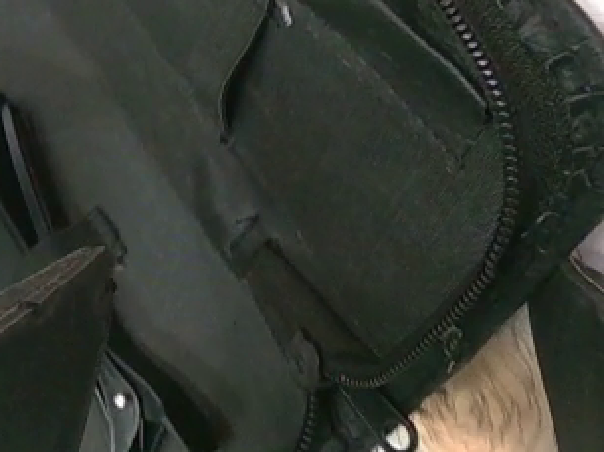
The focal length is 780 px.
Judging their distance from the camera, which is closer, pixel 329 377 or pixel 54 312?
pixel 54 312

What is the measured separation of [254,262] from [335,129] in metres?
0.04

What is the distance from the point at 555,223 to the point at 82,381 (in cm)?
8.4

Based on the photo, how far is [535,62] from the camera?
119mm

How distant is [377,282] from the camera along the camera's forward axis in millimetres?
163

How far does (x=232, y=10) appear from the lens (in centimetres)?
17.8

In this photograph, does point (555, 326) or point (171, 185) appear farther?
point (171, 185)

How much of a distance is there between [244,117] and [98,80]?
0.06 metres

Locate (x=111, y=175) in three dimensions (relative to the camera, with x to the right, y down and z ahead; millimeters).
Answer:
(-52, -14, 214)

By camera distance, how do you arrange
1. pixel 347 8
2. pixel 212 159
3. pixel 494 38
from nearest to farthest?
pixel 494 38 → pixel 347 8 → pixel 212 159

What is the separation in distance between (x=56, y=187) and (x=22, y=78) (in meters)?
0.04

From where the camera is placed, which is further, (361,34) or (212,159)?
(212,159)

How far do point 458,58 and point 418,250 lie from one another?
0.04 m

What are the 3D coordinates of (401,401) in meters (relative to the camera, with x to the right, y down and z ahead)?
(0.020, 0.035, 0.160)

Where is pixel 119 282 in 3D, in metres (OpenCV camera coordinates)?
(-0.049, 0.015, 0.214)

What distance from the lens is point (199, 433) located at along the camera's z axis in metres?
0.20

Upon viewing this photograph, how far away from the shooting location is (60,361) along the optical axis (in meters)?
0.12

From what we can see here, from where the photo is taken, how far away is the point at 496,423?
0.17 m

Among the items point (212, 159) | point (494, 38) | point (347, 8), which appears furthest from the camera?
point (212, 159)

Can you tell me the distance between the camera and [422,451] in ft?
0.59

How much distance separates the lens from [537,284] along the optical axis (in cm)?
13.3

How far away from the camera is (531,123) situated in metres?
0.12

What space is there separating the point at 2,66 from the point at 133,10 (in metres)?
0.06
